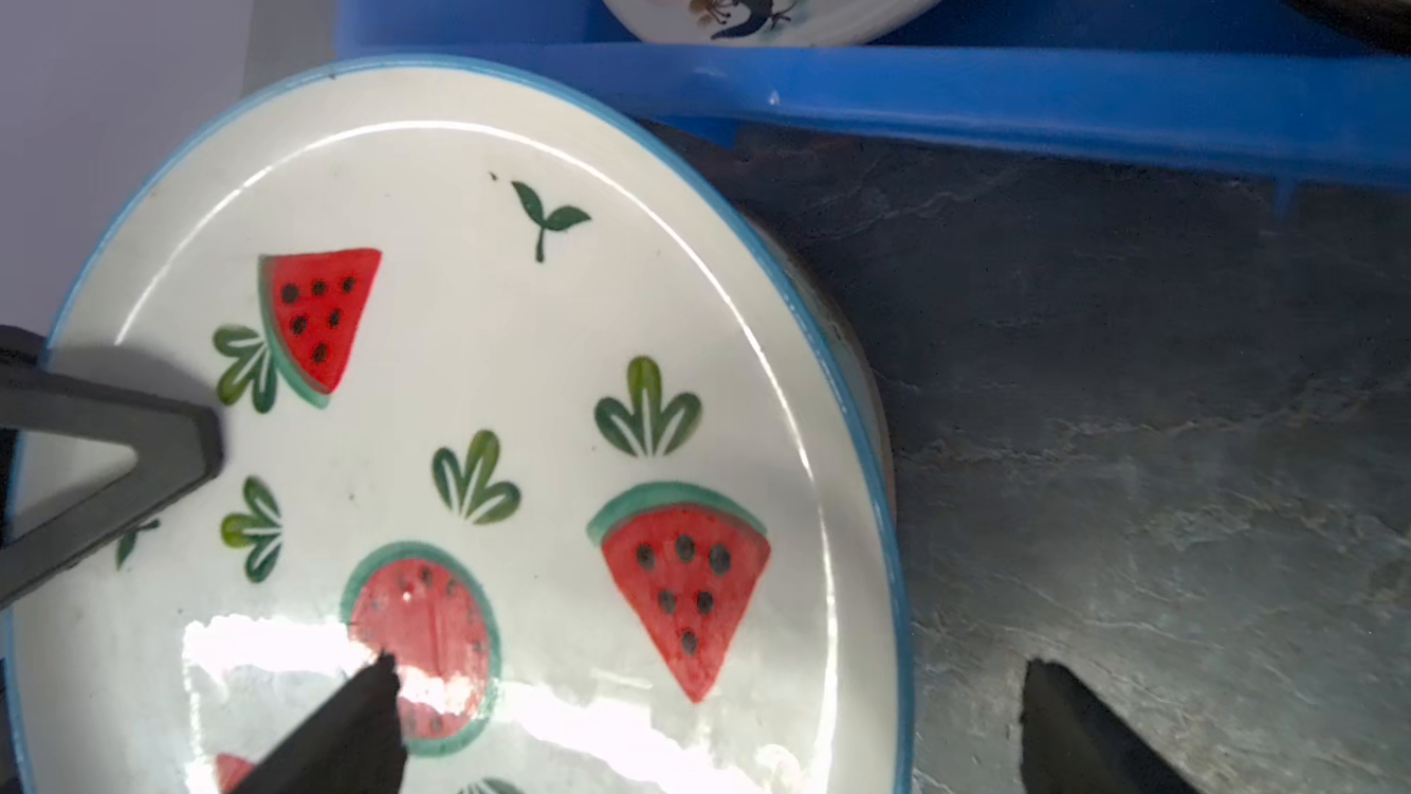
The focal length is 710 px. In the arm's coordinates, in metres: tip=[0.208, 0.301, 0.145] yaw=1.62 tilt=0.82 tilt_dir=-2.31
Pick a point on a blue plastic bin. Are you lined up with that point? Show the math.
Blue plastic bin: at (1154, 85)
Going straight down, the gripper lands at: (809, 636)
Gap right in the image ~ 0.052 m
Gap up in the image ~ 0.078 m
Image right, in the arm's axes = (cos(yaw), sin(yaw)) = (cos(1.62), sin(1.62)) = (-0.049, 0.999)
Image up, in the arm's axes = (-sin(yaw), cos(yaw)) = (-0.999, -0.049)
Move = gap right * image right + gap up * image up = 0.052 * (-0.049, 0.999) + 0.078 * (-0.999, -0.049) = (-0.080, 0.048) m
Goal = tip + move = (0.208, 0.301) + (-0.080, 0.048) = (0.128, 0.349) m
Length of the move = sqrt((-0.080)**2 + 0.048**2) = 0.093 m
Lined up (within 0.02 m)? 0.093 >= 0.02, so no
